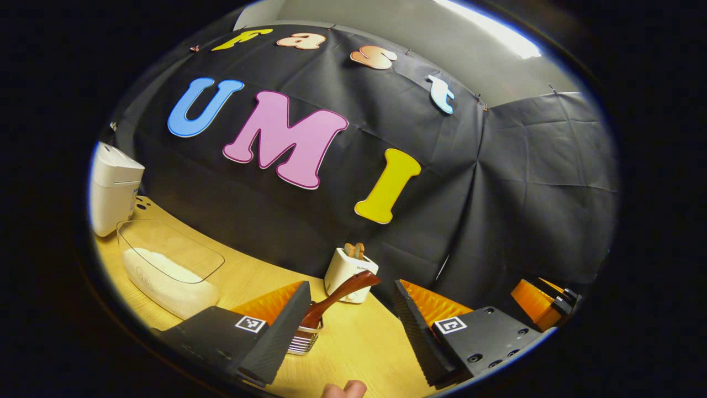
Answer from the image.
Find the depth of the point at (429, 318).
Answer:
7.4 cm.
I need to know which is nearer the camera, the point at (367, 205) or the point at (362, 296).
Answer:
The point at (362, 296).
what depth is the point at (464, 173) at
Answer:
66.7 cm.
Estimate the distance between the camera and the point at (408, 314).
Answer:
8.9 cm.
Depth of the point at (421, 87) from the viewer?
Answer:
58.9 cm.
Estimate the true distance between the point at (408, 314) and the point at (464, 173).
Answer:
77.3 cm.
Length of the straight line joining the point at (367, 205) and the point at (330, 125)?
Answer:
33.5 cm.
